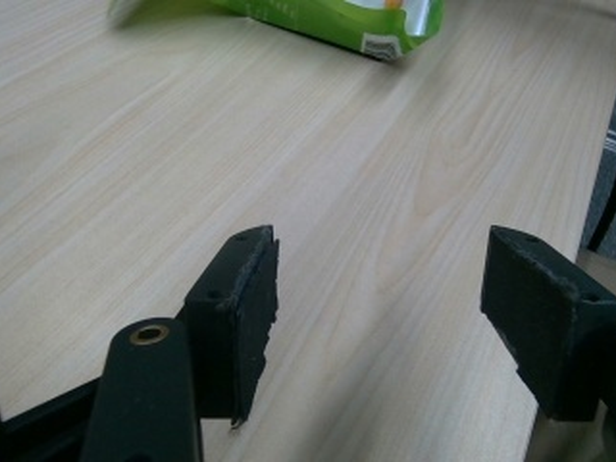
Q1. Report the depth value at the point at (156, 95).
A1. Roughly 0.231 meters

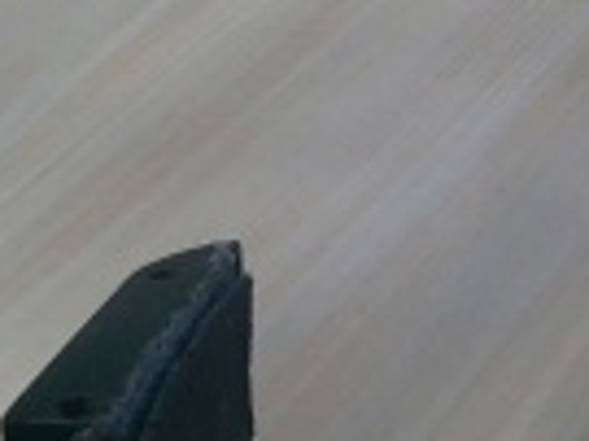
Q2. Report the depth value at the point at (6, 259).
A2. Roughly 0.204 meters

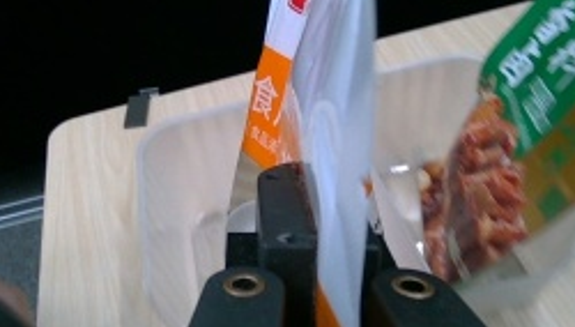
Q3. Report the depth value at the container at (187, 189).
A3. Roughly 0.350 meters

